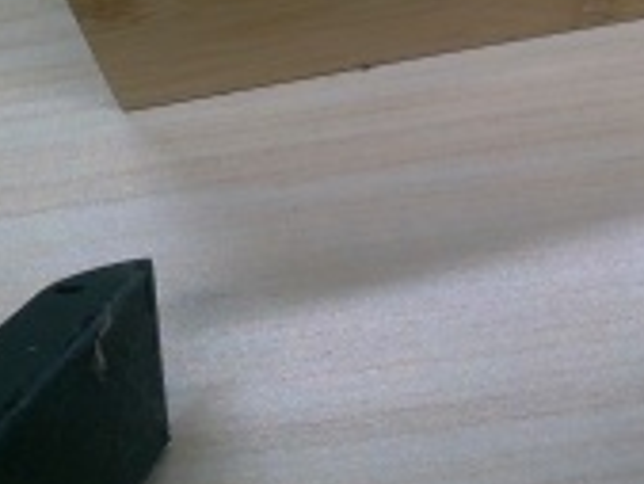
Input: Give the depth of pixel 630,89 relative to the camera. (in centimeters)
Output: 12.4
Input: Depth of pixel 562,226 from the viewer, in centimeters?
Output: 11.3
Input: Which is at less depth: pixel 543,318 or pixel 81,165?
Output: pixel 543,318
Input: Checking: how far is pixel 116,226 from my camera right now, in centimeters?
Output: 12.2
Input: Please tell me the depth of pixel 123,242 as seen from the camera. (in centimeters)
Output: 12.0
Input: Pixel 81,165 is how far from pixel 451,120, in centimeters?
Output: 5.5
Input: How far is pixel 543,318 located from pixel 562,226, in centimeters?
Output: 1.5
